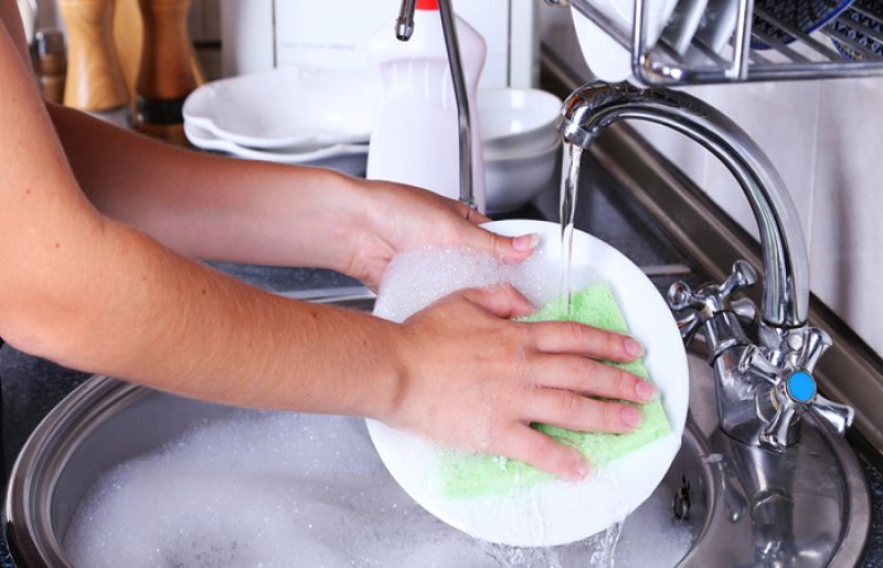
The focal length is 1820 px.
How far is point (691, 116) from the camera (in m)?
1.235
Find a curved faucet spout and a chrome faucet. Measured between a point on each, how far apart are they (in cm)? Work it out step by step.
Curved faucet spout: pixel (738, 162), depth: about 123.8 cm
Chrome faucet: pixel (713, 308), depth: about 135.8 cm
Difference in the image plane: about 10.1 cm
Depth difference = 135.8 - 123.8 = 12.0 cm
Distance = sqrt(difference in the image plane^2 + depth difference^2) = sqrt(10.1^2 + 12.0^2) = 15.7 cm
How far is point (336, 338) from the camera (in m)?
1.157
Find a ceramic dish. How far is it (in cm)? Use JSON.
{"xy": [560, 496], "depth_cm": 123.5}
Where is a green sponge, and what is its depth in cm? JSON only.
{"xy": [588, 444], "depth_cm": 125.4}
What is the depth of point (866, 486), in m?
1.273
